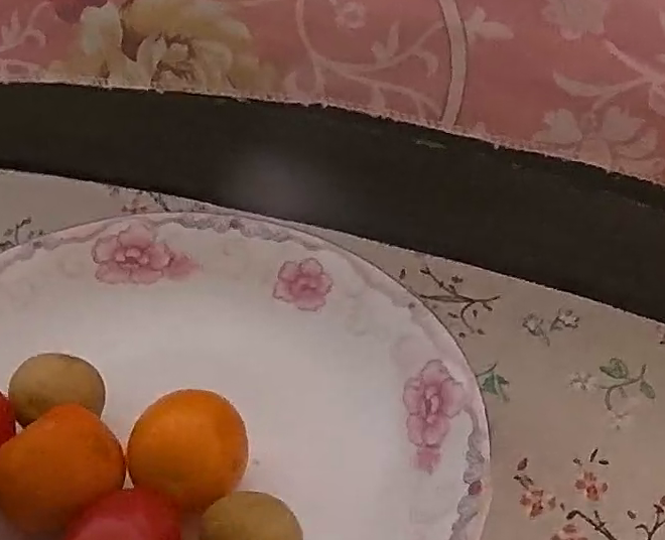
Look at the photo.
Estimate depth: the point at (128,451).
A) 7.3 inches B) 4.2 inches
A)
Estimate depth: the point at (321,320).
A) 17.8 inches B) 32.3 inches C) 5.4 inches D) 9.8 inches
D)
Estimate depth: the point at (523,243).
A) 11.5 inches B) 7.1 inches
A)
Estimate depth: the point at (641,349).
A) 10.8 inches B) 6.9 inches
A)
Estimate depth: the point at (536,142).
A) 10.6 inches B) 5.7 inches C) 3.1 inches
A)
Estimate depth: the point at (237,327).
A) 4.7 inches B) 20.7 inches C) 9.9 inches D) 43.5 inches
C)
